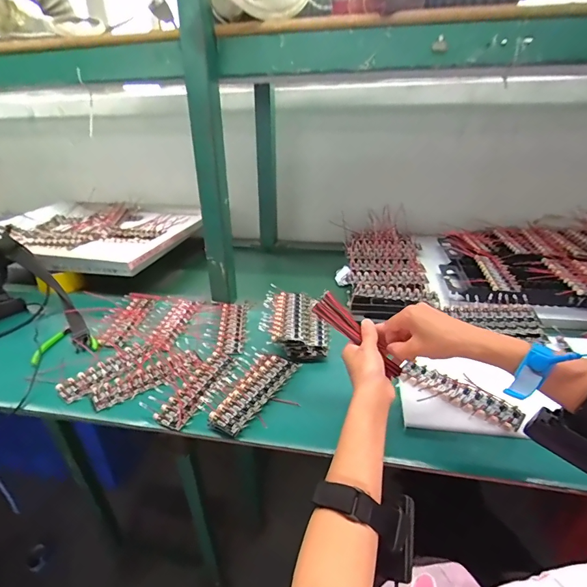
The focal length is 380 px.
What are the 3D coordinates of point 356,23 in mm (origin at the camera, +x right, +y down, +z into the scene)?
(92, -394, 558)

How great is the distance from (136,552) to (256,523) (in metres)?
0.318

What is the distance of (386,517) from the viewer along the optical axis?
0.351m

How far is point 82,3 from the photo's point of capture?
1.091 meters

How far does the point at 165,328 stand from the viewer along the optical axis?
2.304 feet

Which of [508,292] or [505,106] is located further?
[505,106]

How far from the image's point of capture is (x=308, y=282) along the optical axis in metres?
0.920

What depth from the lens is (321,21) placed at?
57.0 centimetres

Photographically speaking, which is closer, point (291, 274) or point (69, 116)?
point (291, 274)

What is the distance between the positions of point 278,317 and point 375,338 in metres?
0.235

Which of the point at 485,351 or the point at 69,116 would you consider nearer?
the point at 485,351

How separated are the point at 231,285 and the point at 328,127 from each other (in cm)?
59.8

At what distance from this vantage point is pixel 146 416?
51.6 cm

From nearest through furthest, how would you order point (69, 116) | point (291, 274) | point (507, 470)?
point (507, 470), point (291, 274), point (69, 116)

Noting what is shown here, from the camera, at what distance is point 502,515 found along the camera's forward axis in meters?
0.657

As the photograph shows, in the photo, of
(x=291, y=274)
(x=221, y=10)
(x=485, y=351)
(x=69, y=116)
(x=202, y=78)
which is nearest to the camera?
(x=485, y=351)

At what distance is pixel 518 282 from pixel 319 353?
422mm

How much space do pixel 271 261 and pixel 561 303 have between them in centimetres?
65.3

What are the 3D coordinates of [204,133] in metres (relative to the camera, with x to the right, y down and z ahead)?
(-0.146, -0.262, 0.627)

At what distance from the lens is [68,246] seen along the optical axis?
91.7 cm

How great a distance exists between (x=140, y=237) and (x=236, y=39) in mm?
516

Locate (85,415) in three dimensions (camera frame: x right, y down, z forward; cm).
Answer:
(-28.7, 16.9, 53.0)

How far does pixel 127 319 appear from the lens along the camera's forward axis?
0.722 meters
